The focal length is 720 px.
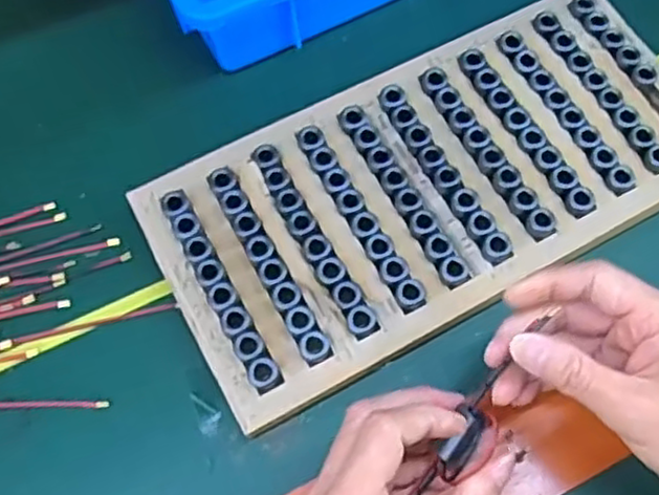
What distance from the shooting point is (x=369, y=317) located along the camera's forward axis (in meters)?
0.42

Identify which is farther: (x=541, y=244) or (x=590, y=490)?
(x=541, y=244)

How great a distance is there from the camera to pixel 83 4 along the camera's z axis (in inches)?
22.36

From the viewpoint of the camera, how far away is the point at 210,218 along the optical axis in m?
0.47

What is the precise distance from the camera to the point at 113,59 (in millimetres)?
540

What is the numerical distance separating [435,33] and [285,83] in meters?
0.12

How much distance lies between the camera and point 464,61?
0.48 m

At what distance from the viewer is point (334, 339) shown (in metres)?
0.42

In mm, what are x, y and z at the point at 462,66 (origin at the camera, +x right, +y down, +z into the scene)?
(90, -122, 483)

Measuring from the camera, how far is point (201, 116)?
52.0cm

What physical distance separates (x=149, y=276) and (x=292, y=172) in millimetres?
112

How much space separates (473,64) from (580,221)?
13.1 cm

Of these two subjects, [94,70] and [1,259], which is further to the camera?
[94,70]

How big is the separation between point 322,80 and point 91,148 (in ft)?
0.54

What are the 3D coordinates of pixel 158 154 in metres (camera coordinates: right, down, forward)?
(-0.115, -0.063, 0.512)

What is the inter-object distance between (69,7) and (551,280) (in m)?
0.42

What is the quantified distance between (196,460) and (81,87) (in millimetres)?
276

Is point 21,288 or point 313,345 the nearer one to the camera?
point 313,345

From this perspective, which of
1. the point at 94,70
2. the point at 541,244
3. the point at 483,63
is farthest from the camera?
the point at 94,70

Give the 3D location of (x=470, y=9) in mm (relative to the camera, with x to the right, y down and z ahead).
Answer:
(108, -180, 541)

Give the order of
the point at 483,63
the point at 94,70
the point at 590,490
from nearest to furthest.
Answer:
the point at 590,490 → the point at 483,63 → the point at 94,70

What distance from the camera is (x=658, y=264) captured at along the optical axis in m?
0.46

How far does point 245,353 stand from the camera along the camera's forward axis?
0.42 meters
